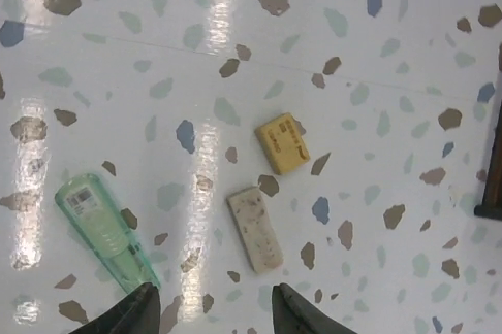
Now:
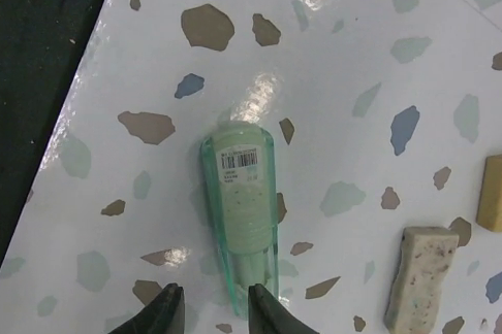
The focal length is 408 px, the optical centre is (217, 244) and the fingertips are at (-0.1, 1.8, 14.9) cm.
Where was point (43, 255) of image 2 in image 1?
out of view
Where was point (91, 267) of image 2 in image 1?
[24, 307]
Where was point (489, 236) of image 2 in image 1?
[286, 179]
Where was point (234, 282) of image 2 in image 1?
[122, 279]
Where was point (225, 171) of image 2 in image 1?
[74, 208]
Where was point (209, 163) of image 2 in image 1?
[63, 207]
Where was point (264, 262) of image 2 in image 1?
[134, 257]
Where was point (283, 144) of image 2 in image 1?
[112, 177]
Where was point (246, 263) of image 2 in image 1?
[119, 262]
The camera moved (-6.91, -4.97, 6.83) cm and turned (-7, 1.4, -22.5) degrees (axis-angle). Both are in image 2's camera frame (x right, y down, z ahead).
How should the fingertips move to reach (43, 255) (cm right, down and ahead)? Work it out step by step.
In image 1: out of view, so can't triangulate
Depth ≈ 16.9 cm
Right of the camera = (x - centre x) × depth / focal length = (43 - 217) × 16.9 / 408 = -7.2 cm
Down from the camera = (y - centre y) × depth / focal length = (255 - 244) × 16.9 / 408 = 0.5 cm
Offset = (right, down, depth) - fingertips = (-7.2, 0.5, 16.9) - (-0.1, 1.8, 14.9) = (-7.1, -1.3, 2.0) cm
If I closed now, would that point be between the fingertips? no
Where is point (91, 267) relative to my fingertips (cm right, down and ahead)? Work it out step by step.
In image 1: (24, 307)
Lens distortion: small
Corrected for the turn = (24, 307) rotated by (7, -1.4, 22.5) degrees = (12, 177)
Parallax in y = 177 - 267 = -90 px
Pixels from centre = 177 - 244 = -67 px
Depth = (focal length × move down - pixels from centre × move ahead) / parallax = (408 × (-4.97) - (-67) × 6.83) / (-90) = (-2027.76 - (-457.61)) / (-90) = -1570.15 / (-90) = 17.4 cm
Right of the camera = (x - centre x) × depth / focal length = (91 - 217) × 17.4 / 408 = -5.4 cm
Down from the camera = (y - centre y) × depth / focal length = (267 - 244) × 17.4 / 408 = 1.0 cm
Offset = (right, down, depth) - fingertips = (-5.4, 1.0, 17.4) - (-0.1, 1.8, 14.9) = (-5.3, -0.8, 2.5) cm
If I closed now, would that point be between the fingertips? no
